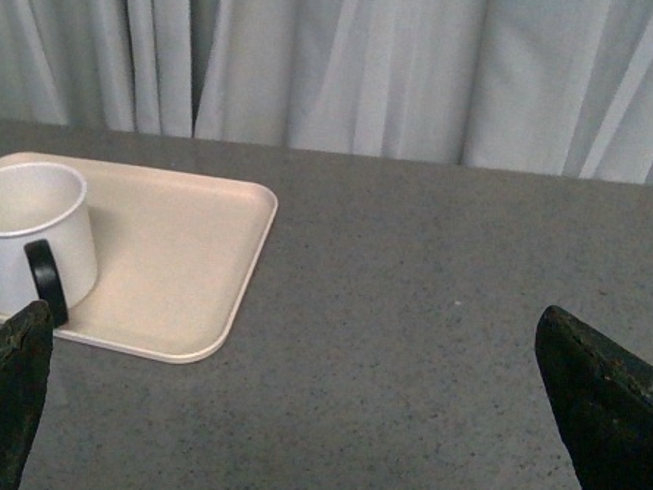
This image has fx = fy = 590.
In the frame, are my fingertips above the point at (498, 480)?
Yes.
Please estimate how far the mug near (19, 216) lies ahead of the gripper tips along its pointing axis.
12.0 inches.
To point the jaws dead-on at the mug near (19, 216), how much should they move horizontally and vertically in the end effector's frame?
Left by 7.3 inches and down by 6.8 inches.
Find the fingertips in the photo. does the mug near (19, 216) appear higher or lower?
Higher.
